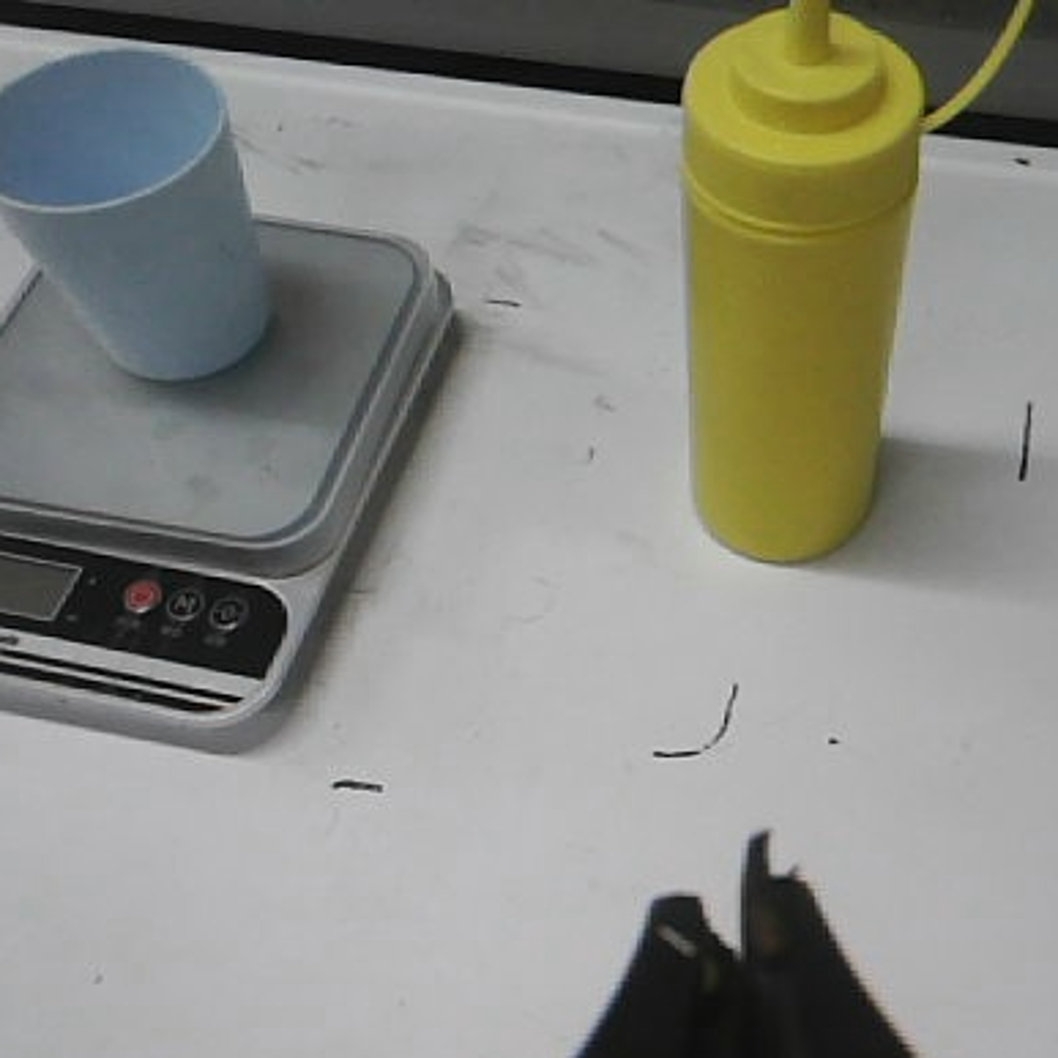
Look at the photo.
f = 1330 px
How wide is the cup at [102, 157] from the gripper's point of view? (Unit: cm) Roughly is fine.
7
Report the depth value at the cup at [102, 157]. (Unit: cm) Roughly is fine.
43
